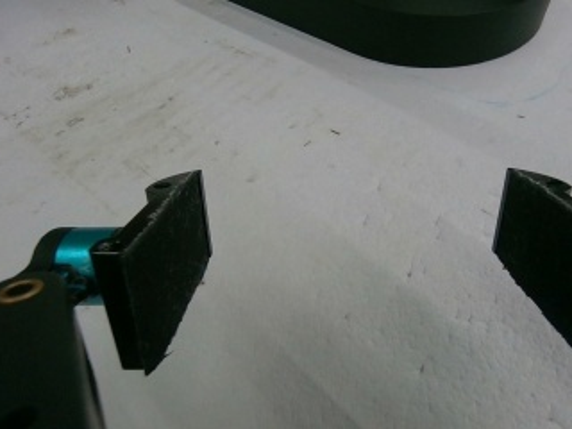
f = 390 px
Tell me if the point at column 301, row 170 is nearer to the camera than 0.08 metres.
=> No.
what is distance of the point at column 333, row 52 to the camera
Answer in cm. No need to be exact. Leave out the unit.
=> 23
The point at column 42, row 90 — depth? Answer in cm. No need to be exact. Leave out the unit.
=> 24
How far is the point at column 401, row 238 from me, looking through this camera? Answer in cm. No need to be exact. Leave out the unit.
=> 14
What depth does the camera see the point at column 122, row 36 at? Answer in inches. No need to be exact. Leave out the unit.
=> 11
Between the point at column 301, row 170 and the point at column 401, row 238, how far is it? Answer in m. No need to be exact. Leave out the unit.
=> 0.05
